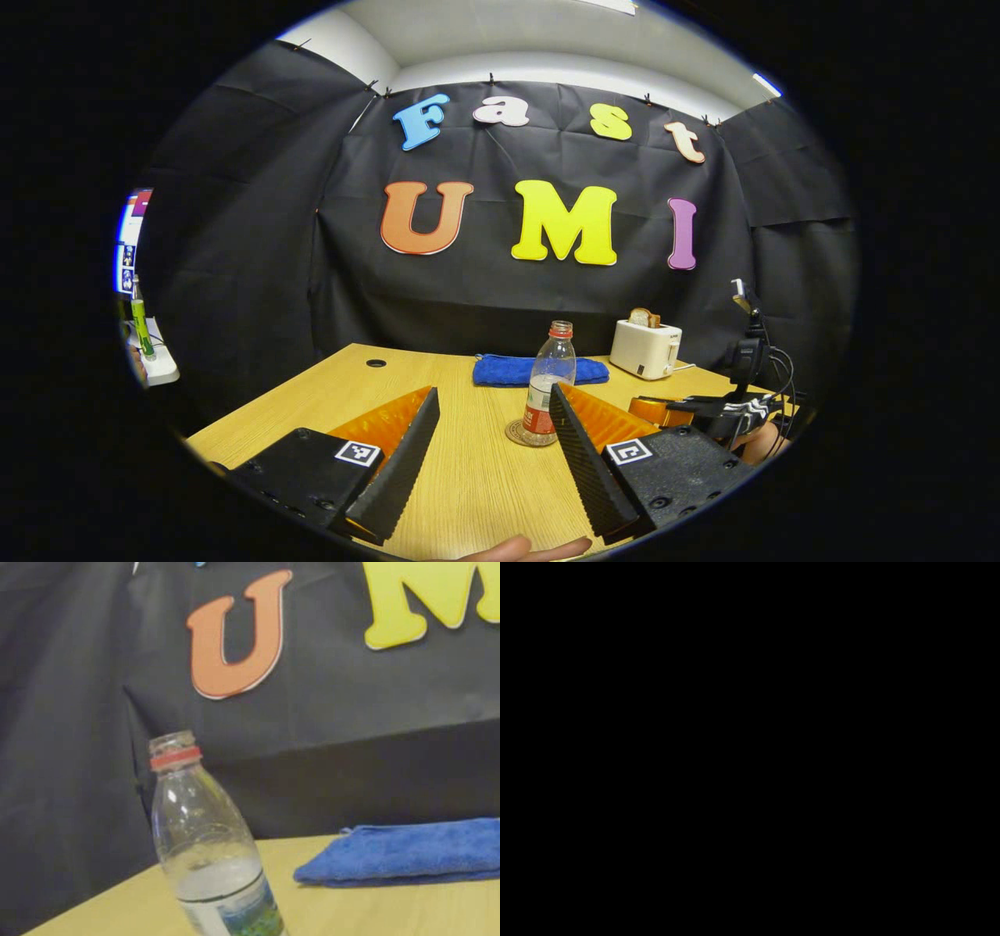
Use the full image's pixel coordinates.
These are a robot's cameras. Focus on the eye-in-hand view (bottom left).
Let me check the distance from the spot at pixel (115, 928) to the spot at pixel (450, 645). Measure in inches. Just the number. 29.9
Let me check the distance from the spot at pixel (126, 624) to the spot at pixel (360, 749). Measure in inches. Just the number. 30.8
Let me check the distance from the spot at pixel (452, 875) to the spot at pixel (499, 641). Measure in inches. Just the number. 18.2
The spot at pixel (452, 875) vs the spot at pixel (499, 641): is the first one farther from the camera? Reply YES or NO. NO
